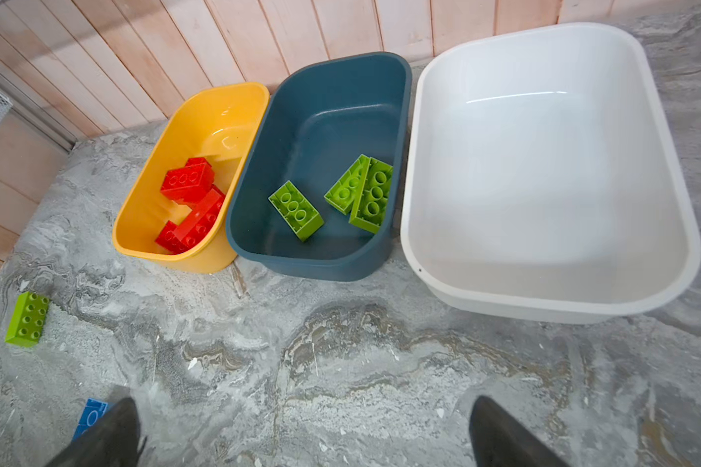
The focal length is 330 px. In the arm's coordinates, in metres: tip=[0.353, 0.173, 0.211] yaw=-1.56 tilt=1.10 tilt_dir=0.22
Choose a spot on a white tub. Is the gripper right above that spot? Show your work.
White tub: at (514, 98)
Where the gripper would land: (411, 450)
Offset right in the picture ≈ 0.157 m
Offset up in the picture ≈ 0.288 m
Picture right, in the arm's axes = (cos(yaw), sin(yaw)) = (cos(-1.56), sin(-1.56)) = (0.011, -1.000)
Picture up, in the arm's axes = (-sin(yaw), cos(yaw)) = (1.000, 0.011)
Move = offset right × picture right + offset up × picture up = 0.157 × (0.011, -1.000) + 0.288 × (1.000, 0.011) = (0.290, -0.154) m
New position = tip + move = (0.353, 0.173) + (0.290, -0.154) = (0.643, 0.019) m
Length of the move = √(0.290² + (-0.154)²) = 0.328 m
Lined up (within 0.02 m)? 0.328 ≥ 0.02, so no
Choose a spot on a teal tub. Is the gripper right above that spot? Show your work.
Teal tub: at (329, 114)
Where the gripper would land: (411, 450)
Offset right in the picture ≈ -0.044 m
Offset up in the picture ≈ 0.356 m
Picture right, in the arm's axes = (cos(yaw), sin(yaw)) = (cos(-1.56), sin(-1.56)) = (0.011, -1.000)
Picture up, in the arm's axes = (-sin(yaw), cos(yaw)) = (1.000, 0.011)
Move = offset right × picture right + offset up × picture up = -0.044 × (0.011, -1.000) + 0.356 × (1.000, 0.011) = (0.356, 0.048) m
New position = tip + move = (0.353, 0.173) + (0.356, 0.048) = (0.709, 0.221) m
Length of the move = √(0.356² + 0.048²) = 0.359 m
Lined up (within 0.02 m)? 0.359 ≥ 0.02, so no
